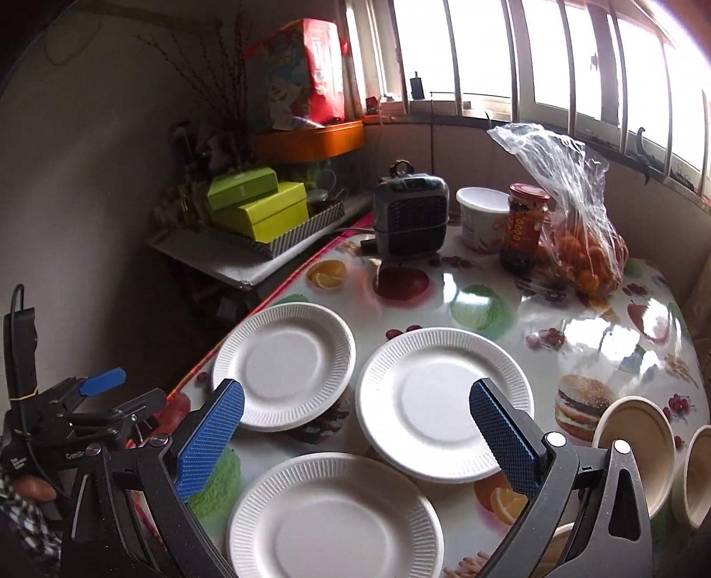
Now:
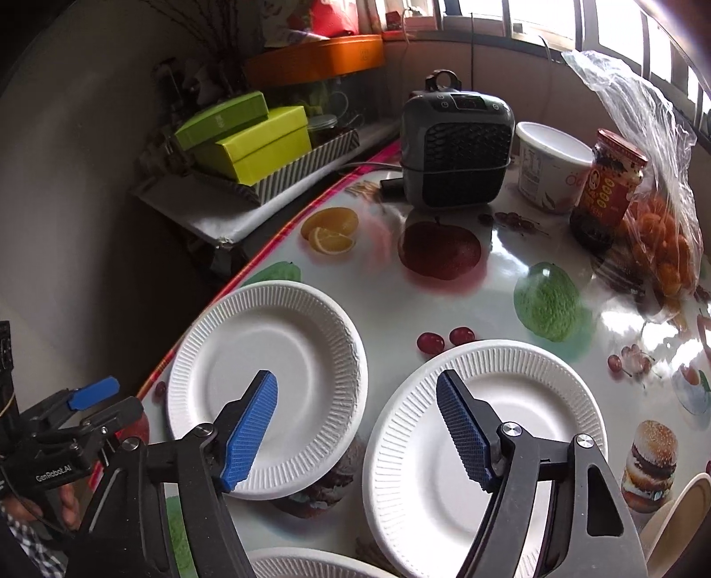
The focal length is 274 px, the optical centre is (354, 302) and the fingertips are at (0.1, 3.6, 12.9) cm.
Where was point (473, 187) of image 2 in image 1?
[424, 241]
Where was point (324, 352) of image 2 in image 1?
[328, 341]
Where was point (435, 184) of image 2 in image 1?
[397, 241]
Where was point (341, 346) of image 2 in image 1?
[340, 337]
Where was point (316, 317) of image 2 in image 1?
[322, 322]
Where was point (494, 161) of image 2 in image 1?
[435, 221]
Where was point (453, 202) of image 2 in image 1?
[410, 252]
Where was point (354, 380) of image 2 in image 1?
[348, 355]
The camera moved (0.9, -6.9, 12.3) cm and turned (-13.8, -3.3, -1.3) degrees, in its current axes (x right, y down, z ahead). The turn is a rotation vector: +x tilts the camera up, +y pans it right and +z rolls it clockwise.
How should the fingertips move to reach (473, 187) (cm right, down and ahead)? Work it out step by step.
In image 1: (424, 241)
Lens distortion: too large to triangulate
Depth by eye ≈ 24.9 cm
Right of the camera ≈ 12.4 cm
Down from the camera ≈ -12.0 cm
From the fingertips = (right, down, depth) − fingertips = (12.4, -12.0, 24.9) − (0.1, 3.6, 12.9) = (12.3, -15.6, 12.0) cm
Between the fingers? no
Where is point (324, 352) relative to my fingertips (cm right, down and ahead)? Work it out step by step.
In image 1: (328, 341)
Lens distortion: small
Without the rotation = (328, 341) rotated by (13.8, 3.3, 1.3) degrees = (344, 274)
Parallax in y = 274 − 352 = -78 px
Pixels from centre = 274 − 302 = -28 px
Depth = (focal length × move down − pixels from centre × move ahead) / parallax = (274 × (-6.9) − (-28) × 12.3) / (-78) = (-1890.6 − (-344.4)) / (-78) = -1546.2 / (-78) = 19.8 cm
Right of the camera = (x − centre x) × depth / focal length = (324 − 354) × 19.8 / 274 = -2.2 cm
Down from the camera = (y − centre y) × depth / focal length = (352 − 302) × 19.8 / 274 = 3.6 cm
From the fingertips = (right, down, depth) − fingertips = (-2.2, 3.6, 19.8) − (0.1, 3.6, 12.9) = (-2.3, 0.0, 6.9) cm
Between the fingers? no
